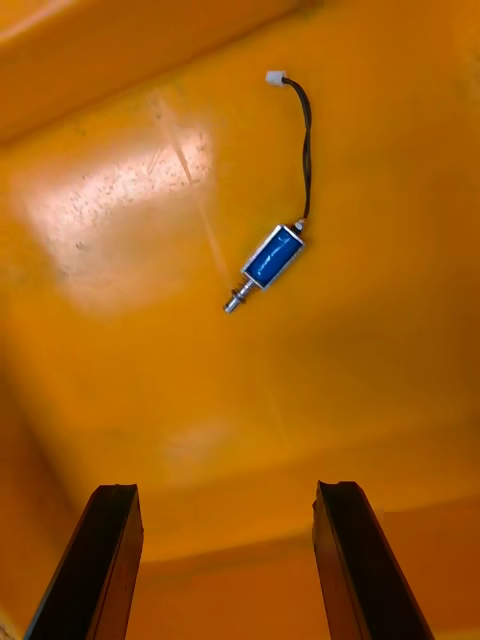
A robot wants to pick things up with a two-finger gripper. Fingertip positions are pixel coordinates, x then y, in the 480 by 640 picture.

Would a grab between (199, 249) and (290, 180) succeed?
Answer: No

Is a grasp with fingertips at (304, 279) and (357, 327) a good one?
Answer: No

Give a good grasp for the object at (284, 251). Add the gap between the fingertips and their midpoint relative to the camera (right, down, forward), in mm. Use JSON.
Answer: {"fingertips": [[243, 230], [301, 279]], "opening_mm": 38, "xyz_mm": [21, -27, 195]}

